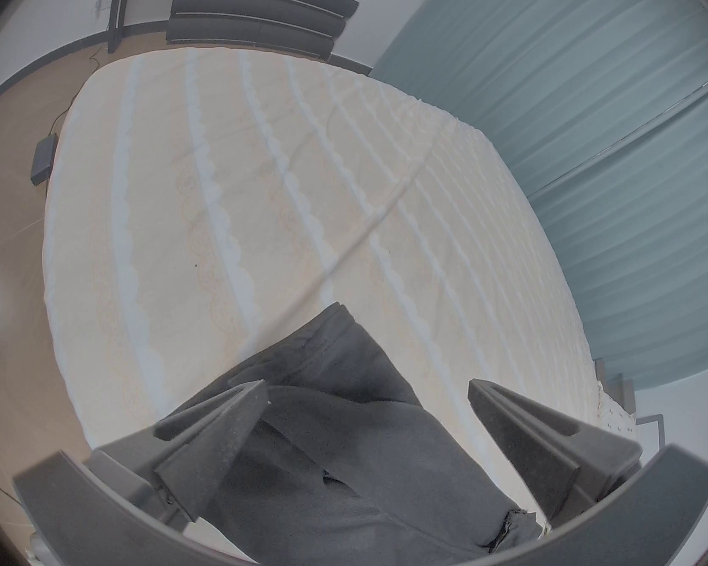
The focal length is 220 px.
Query: What distance separates the spot at [548, 310] from the camera (millimetres)? Leave out the unit.
Result: 487
Query: If I drew a straight line from the spot at [288, 316] to the spot at [538, 153], how long would it be (millimetres)? Leave out the unit.
Result: 1593
Query: the spot at [190, 118] vs the spot at [294, 425], which is further away
Result: spot at [190, 118]
Query: What's farther from the viewpoint: the spot at [182, 141] or the spot at [538, 153]?
Result: spot at [538, 153]
Query: In this photo, does the spot at [179, 292] lie less than 52 millimeters from the point the shot was taken from?
Result: no
Query: Measure how far the spot at [179, 292] and the spot at [548, 310] are from each other. Give it in millimetres. Leave out the unit.
Result: 762
Query: How far back from the lens is the spot at [288, 316] (millimetres)? Leave out the unit.
Result: 161
